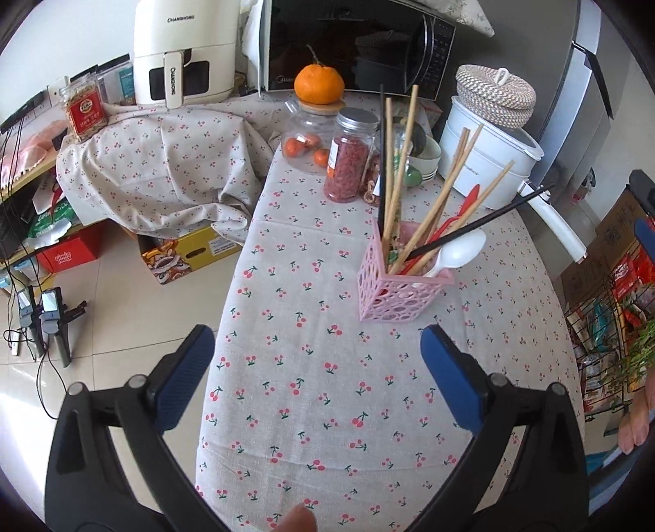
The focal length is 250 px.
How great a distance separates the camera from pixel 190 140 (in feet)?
1.372

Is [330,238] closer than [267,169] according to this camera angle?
Yes

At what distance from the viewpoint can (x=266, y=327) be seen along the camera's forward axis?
272 millimetres

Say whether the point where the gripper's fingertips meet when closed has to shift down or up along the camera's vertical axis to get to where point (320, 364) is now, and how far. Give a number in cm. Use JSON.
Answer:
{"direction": "down", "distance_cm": 7.9}

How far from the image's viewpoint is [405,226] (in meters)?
0.255

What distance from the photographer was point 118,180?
400 millimetres

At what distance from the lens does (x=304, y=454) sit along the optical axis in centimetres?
18.9

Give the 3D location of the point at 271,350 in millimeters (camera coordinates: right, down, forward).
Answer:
(-49, 101, 256)

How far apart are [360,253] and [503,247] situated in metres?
0.309

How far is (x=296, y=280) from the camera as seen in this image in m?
0.312

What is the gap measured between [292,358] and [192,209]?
1.468 feet

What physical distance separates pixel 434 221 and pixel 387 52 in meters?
0.442

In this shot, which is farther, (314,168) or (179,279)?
(179,279)

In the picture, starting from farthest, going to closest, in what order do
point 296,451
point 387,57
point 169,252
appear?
point 169,252 → point 387,57 → point 296,451

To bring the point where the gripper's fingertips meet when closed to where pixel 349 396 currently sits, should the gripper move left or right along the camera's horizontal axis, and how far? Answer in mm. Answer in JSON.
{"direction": "right", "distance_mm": 35}

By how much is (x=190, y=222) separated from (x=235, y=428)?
49.4cm

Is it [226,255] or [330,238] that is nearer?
[330,238]

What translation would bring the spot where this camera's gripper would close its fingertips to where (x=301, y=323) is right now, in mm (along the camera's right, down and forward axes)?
(-16, 40, 149)

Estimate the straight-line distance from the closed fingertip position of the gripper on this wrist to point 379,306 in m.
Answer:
0.145

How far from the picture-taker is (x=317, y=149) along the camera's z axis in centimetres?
42.5

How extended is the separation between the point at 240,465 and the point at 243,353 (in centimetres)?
12.5

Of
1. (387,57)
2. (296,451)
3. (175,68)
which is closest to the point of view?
(296,451)

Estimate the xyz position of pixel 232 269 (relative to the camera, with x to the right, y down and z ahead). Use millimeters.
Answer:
(-235, 33, 677)

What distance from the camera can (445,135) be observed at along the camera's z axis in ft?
1.445

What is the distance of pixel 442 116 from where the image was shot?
2.147ft

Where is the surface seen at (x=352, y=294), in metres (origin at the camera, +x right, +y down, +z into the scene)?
(0.045, 0.047, 0.309)

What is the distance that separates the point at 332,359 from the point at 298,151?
1.155 ft
